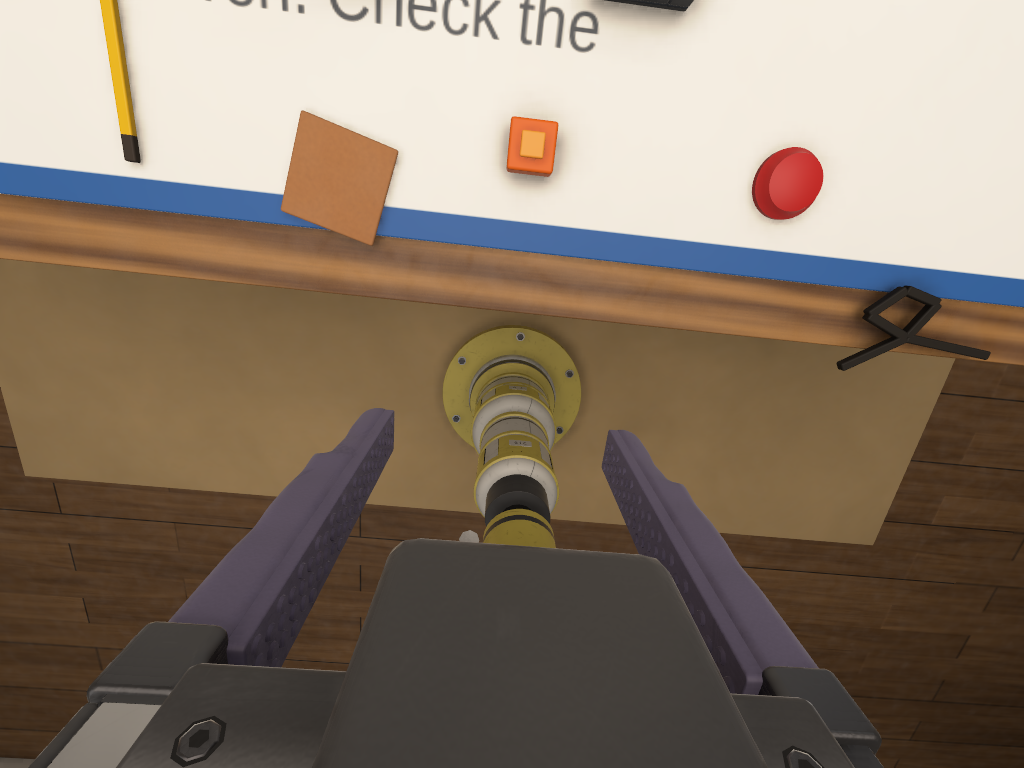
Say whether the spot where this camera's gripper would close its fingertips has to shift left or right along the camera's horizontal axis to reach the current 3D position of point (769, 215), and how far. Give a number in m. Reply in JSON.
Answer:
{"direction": "right", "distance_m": 0.265}

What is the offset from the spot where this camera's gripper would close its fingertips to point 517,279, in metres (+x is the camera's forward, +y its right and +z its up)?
(0.301, 0.010, 0.134)

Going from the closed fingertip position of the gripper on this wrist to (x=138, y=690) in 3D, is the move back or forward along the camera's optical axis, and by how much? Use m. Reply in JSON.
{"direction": "back", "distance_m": 0.110}

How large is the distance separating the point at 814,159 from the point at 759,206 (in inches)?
2.26

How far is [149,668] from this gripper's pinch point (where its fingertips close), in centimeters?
11.8

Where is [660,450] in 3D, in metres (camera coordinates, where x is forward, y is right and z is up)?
(1.423, 0.486, -0.218)

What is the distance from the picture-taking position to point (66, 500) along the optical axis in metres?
1.455

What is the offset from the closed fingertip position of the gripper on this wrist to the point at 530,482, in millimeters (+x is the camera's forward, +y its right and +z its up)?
(585, 36, -149)

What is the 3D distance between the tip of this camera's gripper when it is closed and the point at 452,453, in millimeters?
1278

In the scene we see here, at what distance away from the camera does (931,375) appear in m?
1.355

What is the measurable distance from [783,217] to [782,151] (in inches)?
2.41

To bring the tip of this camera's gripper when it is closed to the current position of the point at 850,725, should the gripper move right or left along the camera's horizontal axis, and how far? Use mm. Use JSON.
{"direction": "right", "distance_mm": 54}

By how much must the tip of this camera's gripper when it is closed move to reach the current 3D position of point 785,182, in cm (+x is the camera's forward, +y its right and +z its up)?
(24.9, 26.6, 21.4)

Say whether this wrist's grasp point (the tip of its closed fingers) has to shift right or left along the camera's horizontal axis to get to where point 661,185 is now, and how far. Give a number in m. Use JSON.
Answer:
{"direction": "right", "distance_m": 0.154}

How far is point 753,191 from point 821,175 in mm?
59

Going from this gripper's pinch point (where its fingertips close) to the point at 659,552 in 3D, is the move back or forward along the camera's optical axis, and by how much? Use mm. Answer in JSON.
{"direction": "back", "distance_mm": 58}

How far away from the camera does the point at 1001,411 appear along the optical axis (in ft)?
4.607

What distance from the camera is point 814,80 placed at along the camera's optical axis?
1.342 feet

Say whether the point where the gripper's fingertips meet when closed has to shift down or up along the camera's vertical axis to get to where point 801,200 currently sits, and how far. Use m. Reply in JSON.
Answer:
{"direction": "up", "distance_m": 0.200}

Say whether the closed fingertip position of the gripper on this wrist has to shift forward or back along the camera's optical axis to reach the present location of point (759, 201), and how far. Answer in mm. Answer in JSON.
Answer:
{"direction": "forward", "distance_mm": 268}
